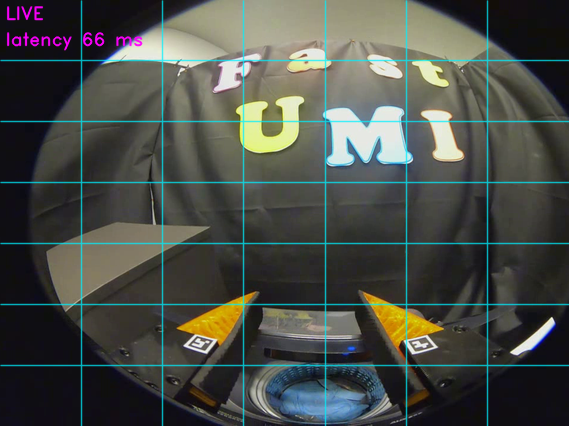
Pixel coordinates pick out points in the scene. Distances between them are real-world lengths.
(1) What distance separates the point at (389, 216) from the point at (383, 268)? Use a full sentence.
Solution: The estimated distance from the point at (383, 268) to the point at (389, 216) is 25.9 cm.
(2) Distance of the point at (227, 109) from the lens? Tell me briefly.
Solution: The depth of the point at (227, 109) is 81.6 cm.
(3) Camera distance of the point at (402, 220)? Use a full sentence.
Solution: The distance between the lens and the point at (402, 220) is 66.8 cm.
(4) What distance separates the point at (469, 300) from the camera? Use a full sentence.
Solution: The point at (469, 300) appears at a camera distance of 52.9 cm.
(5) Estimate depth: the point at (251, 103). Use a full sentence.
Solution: The camera is separated from the point at (251, 103) by 79.2 cm.
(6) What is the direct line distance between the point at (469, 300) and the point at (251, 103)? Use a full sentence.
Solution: Measured in 3D, the distance from the point at (469, 300) to the point at (251, 103) is 158.4 cm.
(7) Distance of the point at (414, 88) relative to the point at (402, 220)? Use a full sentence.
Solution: The estimated distance from the point at (414, 88) to the point at (402, 220) is 73.8 cm.
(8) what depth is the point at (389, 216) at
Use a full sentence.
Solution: The range from the camera to the point at (389, 216) is 68.2 cm.
